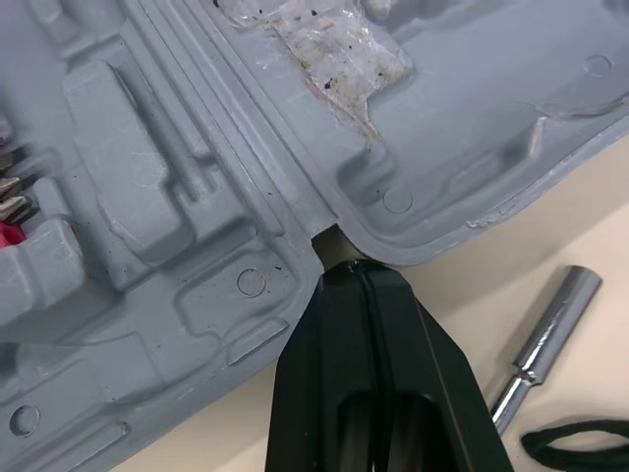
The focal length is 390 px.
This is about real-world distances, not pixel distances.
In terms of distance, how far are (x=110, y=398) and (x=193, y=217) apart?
0.05 m

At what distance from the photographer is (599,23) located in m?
0.11

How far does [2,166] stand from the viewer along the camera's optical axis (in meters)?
0.11

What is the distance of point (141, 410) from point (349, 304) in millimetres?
54

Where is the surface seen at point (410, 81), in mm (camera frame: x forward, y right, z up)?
(115, 27, 46)

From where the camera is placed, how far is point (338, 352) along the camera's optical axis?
0.06 m

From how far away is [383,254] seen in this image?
9.2 centimetres

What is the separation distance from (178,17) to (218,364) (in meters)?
0.10

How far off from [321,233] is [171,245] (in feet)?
0.13

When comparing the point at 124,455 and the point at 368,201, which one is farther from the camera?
the point at 368,201

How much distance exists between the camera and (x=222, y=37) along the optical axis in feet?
0.38

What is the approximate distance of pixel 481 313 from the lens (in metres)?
0.10

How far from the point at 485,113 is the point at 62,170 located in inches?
4.92

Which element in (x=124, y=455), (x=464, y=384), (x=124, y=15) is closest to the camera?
(x=464, y=384)

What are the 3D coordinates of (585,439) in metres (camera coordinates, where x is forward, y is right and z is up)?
(0.094, 0.065, -0.050)

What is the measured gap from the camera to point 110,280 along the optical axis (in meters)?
0.10

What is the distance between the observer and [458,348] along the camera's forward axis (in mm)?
70

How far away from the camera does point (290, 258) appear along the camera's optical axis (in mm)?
93

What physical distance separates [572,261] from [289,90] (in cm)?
9.1

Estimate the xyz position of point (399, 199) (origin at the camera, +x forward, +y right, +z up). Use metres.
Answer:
(0.105, 0.022, 0.010)

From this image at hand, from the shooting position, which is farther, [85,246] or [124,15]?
[124,15]

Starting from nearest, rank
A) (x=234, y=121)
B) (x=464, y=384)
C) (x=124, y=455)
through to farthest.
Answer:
1. (x=464, y=384)
2. (x=124, y=455)
3. (x=234, y=121)

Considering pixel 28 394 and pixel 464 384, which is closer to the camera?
pixel 464 384
